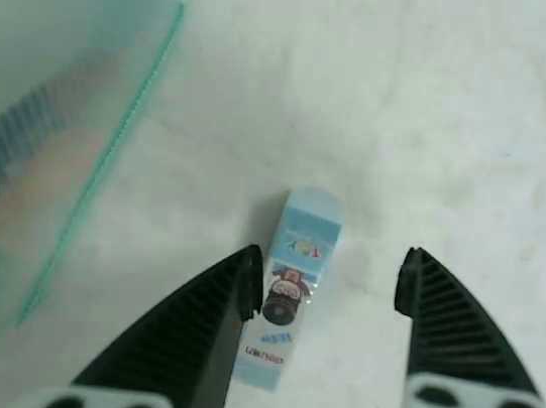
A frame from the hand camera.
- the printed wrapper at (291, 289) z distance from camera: 13.2 cm
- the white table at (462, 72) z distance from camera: 13.2 cm
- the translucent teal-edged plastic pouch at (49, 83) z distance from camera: 14.2 cm
